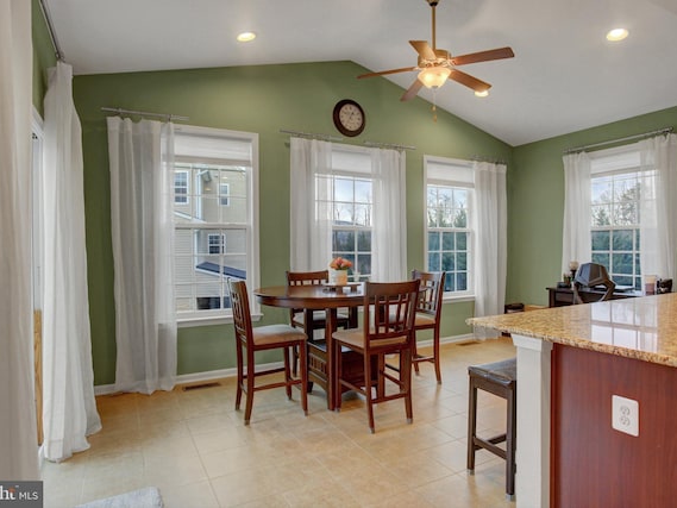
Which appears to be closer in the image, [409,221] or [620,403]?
[620,403]

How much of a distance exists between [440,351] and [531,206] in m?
2.39

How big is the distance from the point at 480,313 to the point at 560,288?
103 centimetres

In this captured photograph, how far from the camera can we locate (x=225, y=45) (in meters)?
3.60

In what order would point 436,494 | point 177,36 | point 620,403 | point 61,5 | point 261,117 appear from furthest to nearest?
point 261,117 > point 177,36 > point 61,5 > point 436,494 > point 620,403

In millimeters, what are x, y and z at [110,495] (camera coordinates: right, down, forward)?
(-1166, 1234, 2173)

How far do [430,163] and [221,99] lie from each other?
2579mm

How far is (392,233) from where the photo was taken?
4800mm

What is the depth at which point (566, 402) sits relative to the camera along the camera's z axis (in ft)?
5.17

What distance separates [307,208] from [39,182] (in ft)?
7.42

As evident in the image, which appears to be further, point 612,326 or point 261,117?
point 261,117

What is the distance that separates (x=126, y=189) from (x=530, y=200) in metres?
4.89

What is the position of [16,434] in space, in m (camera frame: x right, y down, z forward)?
(-0.77, 0.43, 1.02)

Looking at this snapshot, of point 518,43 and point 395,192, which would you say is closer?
point 518,43

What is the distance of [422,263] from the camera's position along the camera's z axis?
16.9ft

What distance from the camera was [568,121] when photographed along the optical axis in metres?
5.01

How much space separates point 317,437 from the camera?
110 inches

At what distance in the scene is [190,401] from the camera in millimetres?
3460

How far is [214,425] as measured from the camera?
3.01 meters

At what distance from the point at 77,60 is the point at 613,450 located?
4111mm

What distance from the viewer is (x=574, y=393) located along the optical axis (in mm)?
1547

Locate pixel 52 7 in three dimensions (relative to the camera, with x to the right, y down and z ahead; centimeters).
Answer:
(-175, -151, 261)

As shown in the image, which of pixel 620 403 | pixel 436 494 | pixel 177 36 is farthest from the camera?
pixel 177 36
